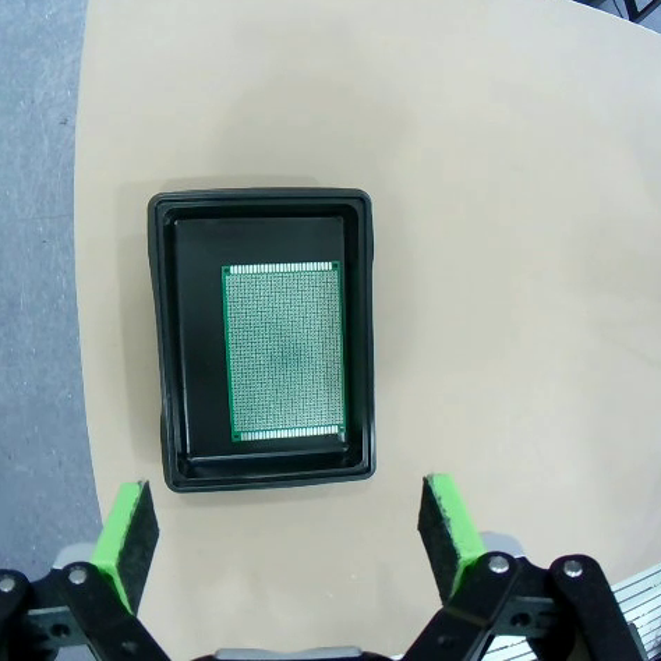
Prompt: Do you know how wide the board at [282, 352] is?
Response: 3.1 inches.

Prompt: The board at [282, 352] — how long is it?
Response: 4.7 inches.

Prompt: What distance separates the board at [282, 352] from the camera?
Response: 13.3 inches.

